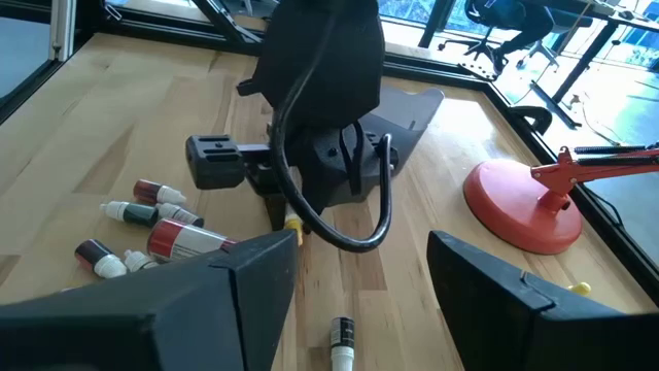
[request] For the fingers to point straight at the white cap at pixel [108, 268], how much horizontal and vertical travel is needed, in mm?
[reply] Left by 188 mm, then down by 95 mm
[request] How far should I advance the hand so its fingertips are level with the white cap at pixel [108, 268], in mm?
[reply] Approximately 123 mm
